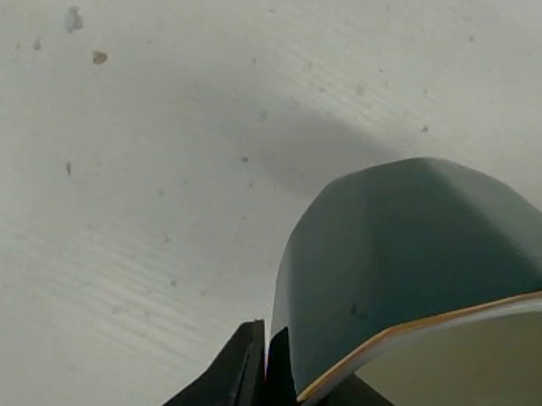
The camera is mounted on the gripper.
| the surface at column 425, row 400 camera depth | 0.157 m |
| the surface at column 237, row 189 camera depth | 0.265 m |
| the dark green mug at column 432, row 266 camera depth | 0.105 m |
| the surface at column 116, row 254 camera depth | 0.267 m |
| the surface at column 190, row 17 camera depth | 0.250 m |
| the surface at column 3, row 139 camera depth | 0.254 m |
